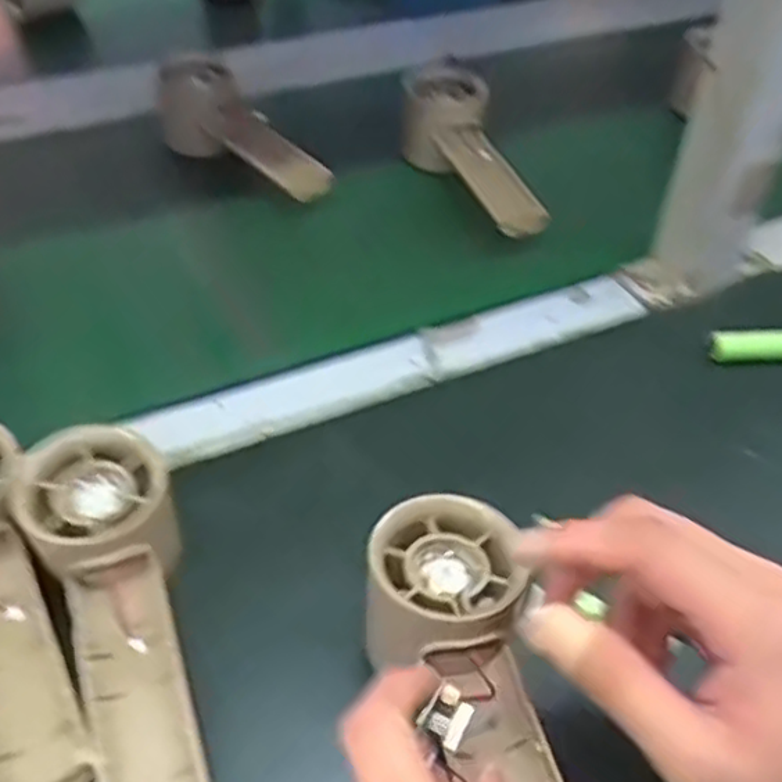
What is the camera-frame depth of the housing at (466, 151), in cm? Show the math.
Edge pixels: (429, 63), (512, 238)
Actual span across the view ~ 12.9 cm
Apparent span = sqrt((512 - 429)**2 + (238 - 63)**2) = 194 px
Focal length ~ 830 px
Depth = focal length * actual span / apparent span = 830 * 12.9 / 194 = 55.2 cm
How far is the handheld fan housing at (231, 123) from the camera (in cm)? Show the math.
Edge pixels: (164, 61), (304, 203)
Actual span across the view ~ 13.6 cm
Apparent span = sqrt((304 - 164)**2 + (203 - 61)**2) = 199 px
Depth = focal length * actual span / apparent span = 830 * 13.6 / 199 = 56.7 cm
